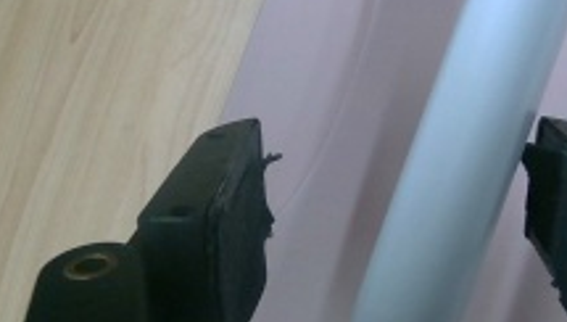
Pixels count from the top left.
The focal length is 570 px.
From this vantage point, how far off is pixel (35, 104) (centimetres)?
33.8 cm
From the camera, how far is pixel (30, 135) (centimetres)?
33.7 cm
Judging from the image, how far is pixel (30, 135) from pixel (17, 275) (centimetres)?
7.7 cm
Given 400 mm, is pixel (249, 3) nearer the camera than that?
yes
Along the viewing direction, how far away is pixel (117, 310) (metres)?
0.069 m
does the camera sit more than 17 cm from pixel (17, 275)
yes
